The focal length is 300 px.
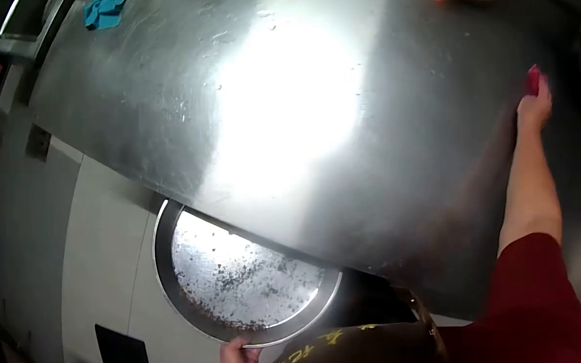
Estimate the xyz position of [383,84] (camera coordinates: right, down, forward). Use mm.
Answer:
(160, -170, 489)

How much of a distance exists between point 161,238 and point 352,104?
460mm

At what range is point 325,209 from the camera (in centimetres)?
49.7

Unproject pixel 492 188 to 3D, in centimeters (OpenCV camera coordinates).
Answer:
(37.5, 1.7, 47.3)

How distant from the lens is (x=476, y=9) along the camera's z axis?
0.505m

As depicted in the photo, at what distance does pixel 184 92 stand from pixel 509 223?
592 millimetres

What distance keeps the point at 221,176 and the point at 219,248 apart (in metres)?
0.190

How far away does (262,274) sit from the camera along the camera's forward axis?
62.1 cm

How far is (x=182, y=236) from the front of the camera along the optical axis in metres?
0.625

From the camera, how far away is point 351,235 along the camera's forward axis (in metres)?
0.494

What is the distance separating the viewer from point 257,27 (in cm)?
52.6

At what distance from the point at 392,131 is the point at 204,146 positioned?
334 mm

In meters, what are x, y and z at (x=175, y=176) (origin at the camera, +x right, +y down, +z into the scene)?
(-0.214, -0.007, 0.532)

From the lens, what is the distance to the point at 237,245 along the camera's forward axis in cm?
63.7

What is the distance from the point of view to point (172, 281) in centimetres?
58.1

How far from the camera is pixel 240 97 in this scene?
0.519 m

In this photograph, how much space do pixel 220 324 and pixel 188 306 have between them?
3.10 inches
